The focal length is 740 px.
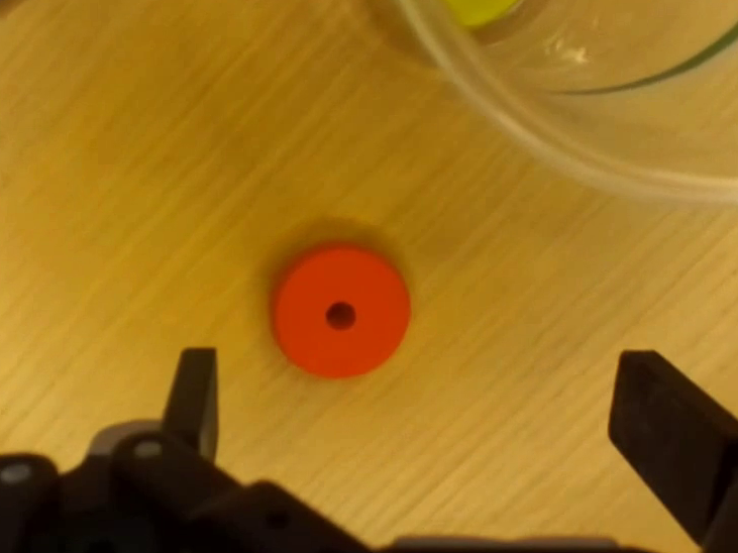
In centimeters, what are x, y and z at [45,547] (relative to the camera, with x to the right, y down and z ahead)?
(-4.5, 3.8, 10.0)

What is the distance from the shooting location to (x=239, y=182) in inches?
7.52

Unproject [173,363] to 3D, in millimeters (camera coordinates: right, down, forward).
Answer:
(-54, 24, 200)

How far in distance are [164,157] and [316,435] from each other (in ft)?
0.295

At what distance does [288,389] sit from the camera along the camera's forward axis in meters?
0.209

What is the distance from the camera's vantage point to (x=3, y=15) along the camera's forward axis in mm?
170

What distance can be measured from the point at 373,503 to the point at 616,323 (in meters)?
0.088

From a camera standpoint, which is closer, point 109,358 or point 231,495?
point 231,495

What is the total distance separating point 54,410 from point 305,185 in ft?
0.306

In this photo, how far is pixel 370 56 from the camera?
0.189 m

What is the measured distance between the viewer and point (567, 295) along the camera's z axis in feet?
0.714

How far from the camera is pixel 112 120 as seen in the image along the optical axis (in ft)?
0.593

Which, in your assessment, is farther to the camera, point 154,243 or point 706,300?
point 706,300

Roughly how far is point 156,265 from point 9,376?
0.168ft

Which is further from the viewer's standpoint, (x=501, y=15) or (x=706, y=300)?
(x=706, y=300)

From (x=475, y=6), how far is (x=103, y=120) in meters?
0.095

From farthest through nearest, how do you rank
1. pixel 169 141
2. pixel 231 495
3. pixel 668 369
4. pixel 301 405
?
pixel 301 405
pixel 169 141
pixel 668 369
pixel 231 495

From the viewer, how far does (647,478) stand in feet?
0.500

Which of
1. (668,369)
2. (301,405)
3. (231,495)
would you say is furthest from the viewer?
(301,405)

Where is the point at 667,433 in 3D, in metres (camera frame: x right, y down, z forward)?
(0.055, 0.029, 0.145)

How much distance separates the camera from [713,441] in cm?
13.3

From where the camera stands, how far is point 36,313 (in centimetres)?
18.9

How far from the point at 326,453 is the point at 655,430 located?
9.7 centimetres
